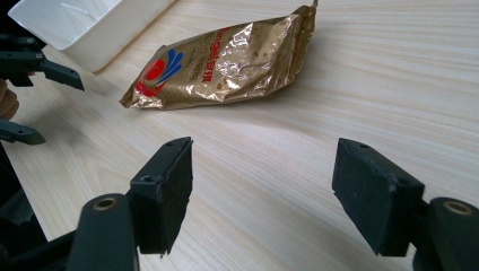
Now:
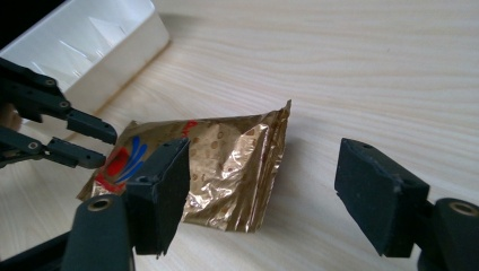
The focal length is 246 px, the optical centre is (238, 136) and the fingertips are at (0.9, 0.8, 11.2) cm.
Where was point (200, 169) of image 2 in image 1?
[236, 61]
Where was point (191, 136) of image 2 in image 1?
[226, 36]
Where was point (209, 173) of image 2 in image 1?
[245, 61]
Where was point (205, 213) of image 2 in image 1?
[243, 90]
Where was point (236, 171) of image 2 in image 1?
[271, 53]
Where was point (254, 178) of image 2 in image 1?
[289, 51]
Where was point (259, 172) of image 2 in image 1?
[293, 44]
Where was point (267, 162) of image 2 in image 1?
[299, 40]
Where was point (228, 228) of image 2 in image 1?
[266, 94]
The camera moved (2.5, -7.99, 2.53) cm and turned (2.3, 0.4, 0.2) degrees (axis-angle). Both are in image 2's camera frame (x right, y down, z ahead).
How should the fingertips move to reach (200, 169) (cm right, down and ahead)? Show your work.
Match in image 1: (236, 61)
Lens distortion: small
With the camera's turn undone = (236, 61) rotated by (-2.3, -0.4, -0.2) degrees = (234, 72)
Shift in y = 72 - 169 = -97 px
Pixels from centre = 72 - 136 = -64 px
Depth = (focal length * move down - pixels from centre * move ahead) / shift = (246 * (-7.99) - (-64) * 2.53) / (-97) = (-1965.54 - (-161.92)) / (-97) = -1803.62 / (-97) = 18.6 cm
Right of the camera = (x - centre x) * depth / focal length = (200 - 238) * 18.6 / 246 = -2.9 cm
Down from the camera = (y - centre y) * depth / focal length = (169 - 136) * 18.6 / 246 = 2.5 cm
Offset = (right, down, depth) - fingertips = (-2.9, 2.5, 18.6) - (0.9, 0.8, 11.2) = (-3.8, 1.7, 7.4) cm
Would closing now pinch that exact spot? no
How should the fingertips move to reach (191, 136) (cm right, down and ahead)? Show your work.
Match in image 1: (226, 36)
Lens distortion: small
With the camera's turn undone = (226, 36) rotated by (-2.3, -0.4, -0.2) degrees = (224, 47)
Shift in y = 47 - 136 = -89 px
Pixels from centre = 47 - 136 = -89 px
Depth = (focal length * move down - pixels from centre * move ahead) / shift = (246 * (-7.99) - (-89) * 2.53) / (-89) = (-1965.54 - (-225.17)) / (-89) = -1740.37 / (-89) = 19.6 cm
Right of the camera = (x - centre x) * depth / focal length = (191 - 238) * 19.6 / 246 = -3.7 cm
Down from the camera = (y - centre y) * depth / focal length = (136 - 136) * 19.6 / 246 = 0.0 cm
Offset = (right, down, depth) - fingertips = (-3.7, 0.0, 19.6) - (0.9, 0.8, 11.2) = (-4.6, -0.8, 8.4) cm
Would closing now pinch that exact spot? no
